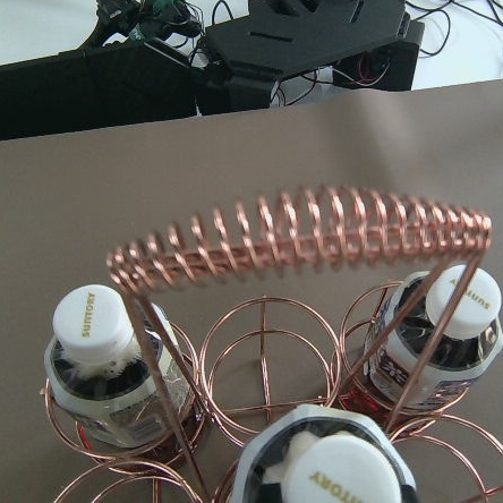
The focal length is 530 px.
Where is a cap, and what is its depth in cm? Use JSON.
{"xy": [92, 326], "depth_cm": 21.9}
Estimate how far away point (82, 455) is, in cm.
38.7
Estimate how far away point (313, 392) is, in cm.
42.3
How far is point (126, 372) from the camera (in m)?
0.241
